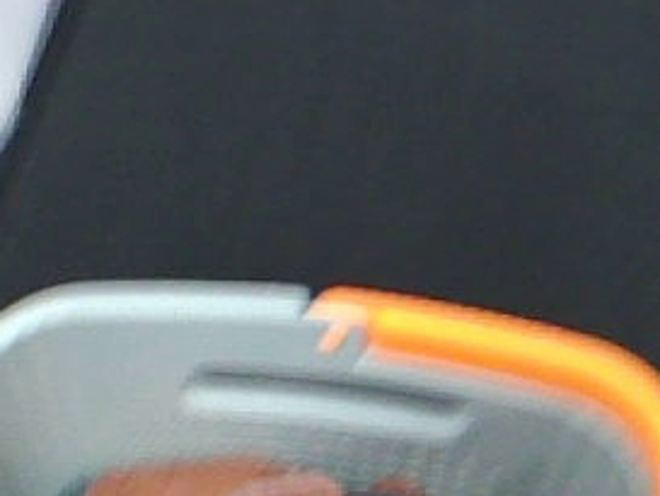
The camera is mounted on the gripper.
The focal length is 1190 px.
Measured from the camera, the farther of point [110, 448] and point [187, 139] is point [187, 139].
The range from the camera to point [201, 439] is 19.7 in.
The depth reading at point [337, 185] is 28.2 in.
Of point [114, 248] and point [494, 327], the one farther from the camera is point [114, 248].
